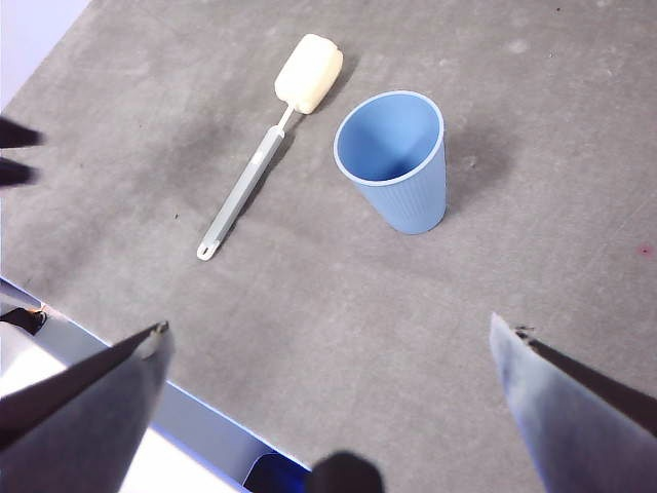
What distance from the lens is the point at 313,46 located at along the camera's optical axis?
1.621 ft

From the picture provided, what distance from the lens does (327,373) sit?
388mm

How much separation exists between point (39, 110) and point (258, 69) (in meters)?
0.391

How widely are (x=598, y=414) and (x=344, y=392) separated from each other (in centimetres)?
31.8

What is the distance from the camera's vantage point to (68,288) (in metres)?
0.536

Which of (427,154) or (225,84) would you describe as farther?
(225,84)

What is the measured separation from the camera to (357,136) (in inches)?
14.54

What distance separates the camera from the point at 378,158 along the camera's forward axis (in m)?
0.399

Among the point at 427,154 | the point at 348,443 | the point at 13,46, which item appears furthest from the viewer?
the point at 13,46

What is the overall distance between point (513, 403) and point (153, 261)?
0.472 m

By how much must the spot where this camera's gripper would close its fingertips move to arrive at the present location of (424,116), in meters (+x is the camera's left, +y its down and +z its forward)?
(-0.066, -0.123, 0.217)

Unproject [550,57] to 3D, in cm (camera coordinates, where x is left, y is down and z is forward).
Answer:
(-20.5, -18.0, 44.6)

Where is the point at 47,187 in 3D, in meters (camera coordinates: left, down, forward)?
(0.392, -0.078, 0.632)

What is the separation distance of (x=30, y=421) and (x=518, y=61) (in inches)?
19.45

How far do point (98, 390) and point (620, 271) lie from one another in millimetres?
364

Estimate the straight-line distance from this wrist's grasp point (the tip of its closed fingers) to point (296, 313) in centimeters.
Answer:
29.3

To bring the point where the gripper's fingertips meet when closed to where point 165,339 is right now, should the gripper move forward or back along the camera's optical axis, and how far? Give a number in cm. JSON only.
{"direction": "back", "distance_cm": 2.7}

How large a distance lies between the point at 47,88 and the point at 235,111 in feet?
1.293

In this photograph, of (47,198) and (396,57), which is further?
(47,198)

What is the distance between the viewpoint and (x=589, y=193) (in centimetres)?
37.6

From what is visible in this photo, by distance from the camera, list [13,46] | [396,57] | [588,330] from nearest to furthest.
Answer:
[588,330]
[396,57]
[13,46]

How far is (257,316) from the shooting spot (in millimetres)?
435

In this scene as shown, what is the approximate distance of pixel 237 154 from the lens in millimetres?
536

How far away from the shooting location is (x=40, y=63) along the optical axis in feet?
2.616

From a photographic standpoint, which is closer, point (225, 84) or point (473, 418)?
point (473, 418)

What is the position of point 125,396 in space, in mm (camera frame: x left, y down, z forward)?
(40, 29, 89)

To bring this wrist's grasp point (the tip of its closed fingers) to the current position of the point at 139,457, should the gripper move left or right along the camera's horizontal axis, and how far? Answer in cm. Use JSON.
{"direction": "left", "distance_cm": 2.2}
